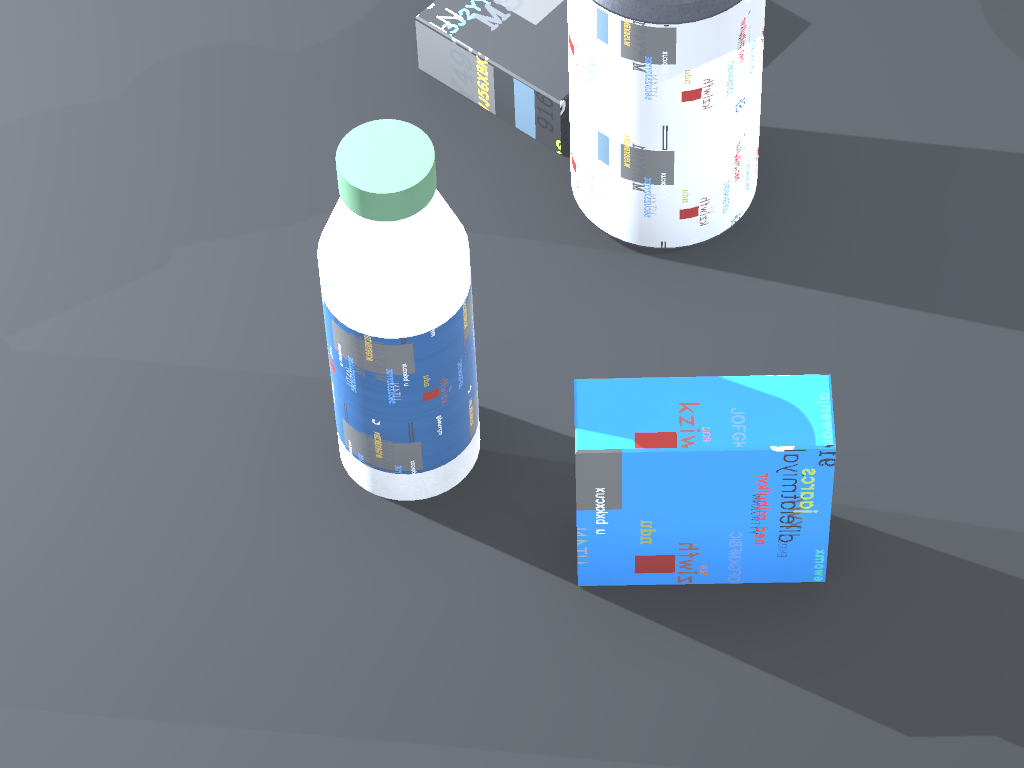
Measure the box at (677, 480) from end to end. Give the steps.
Physical span ≈ 8.0 cm
Edges: (576, 482), (833, 477)
Span in the image = √((833 − 576)² + (482 − 477)²) = 257 px
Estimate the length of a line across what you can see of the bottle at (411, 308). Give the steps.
Physical span ≈ 4.7 cm
Edges: (324, 317), (472, 302)
Span in the image = √((472 − 324)² + (317 − 302)²) = 149 px
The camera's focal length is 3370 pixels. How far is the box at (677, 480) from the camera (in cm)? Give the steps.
Depth = focal length × physical span / span in the image = 3370 × 8.0 / 257 = 104.9 cm
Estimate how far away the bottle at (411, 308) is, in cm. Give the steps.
Depth = focal length × physical span / span in the image = 3370 × 4.7 / 149 = 106.3 cm
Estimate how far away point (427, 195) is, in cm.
102.2
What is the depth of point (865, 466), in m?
1.124
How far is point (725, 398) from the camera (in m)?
1.050
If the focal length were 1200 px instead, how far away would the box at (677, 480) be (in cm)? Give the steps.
Depth = focal length × physical span / span in the image = 1200 × 8.0 / 257 = 37.4 cm
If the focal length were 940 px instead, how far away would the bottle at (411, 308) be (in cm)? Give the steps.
Depth = focal length × physical span / span in the image = 940 × 4.7 / 149 = 29.7 cm
